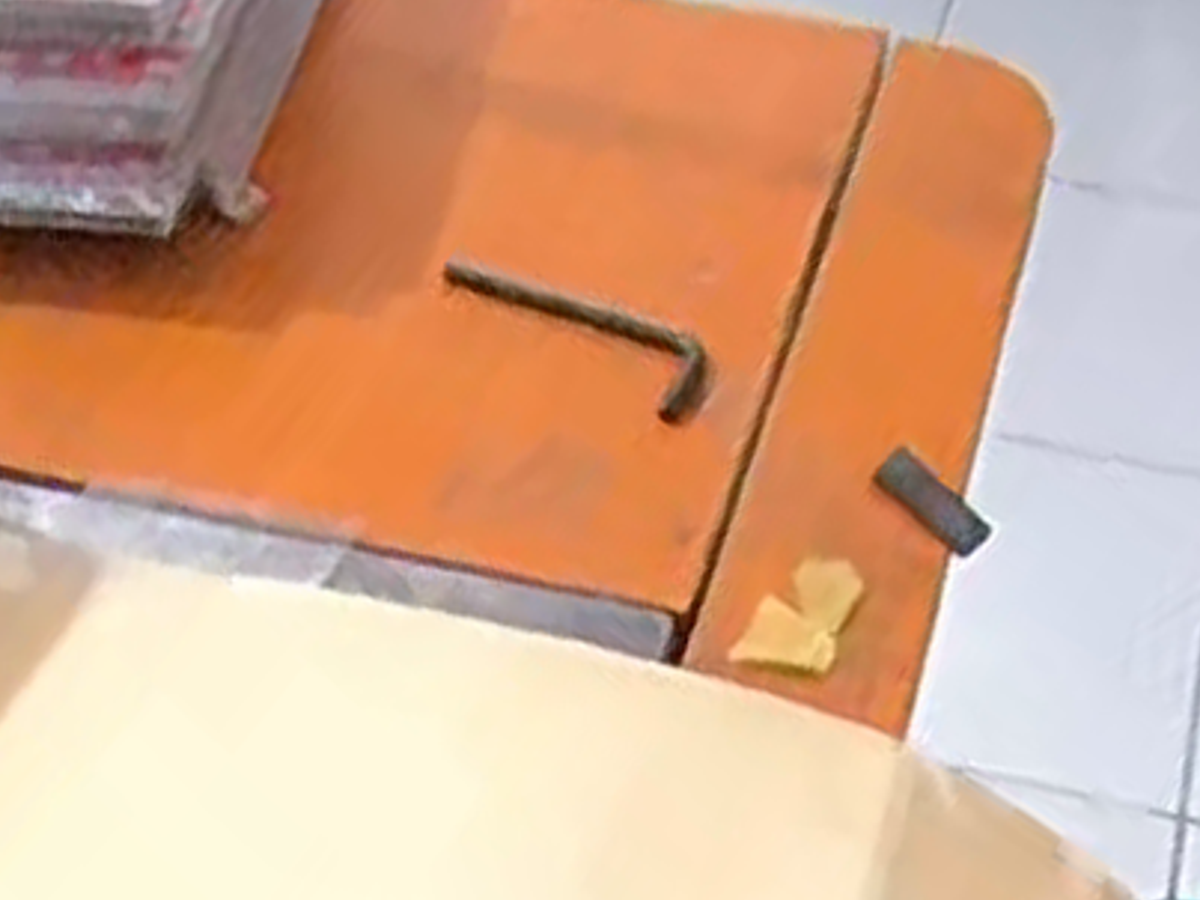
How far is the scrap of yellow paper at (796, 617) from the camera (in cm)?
48.5
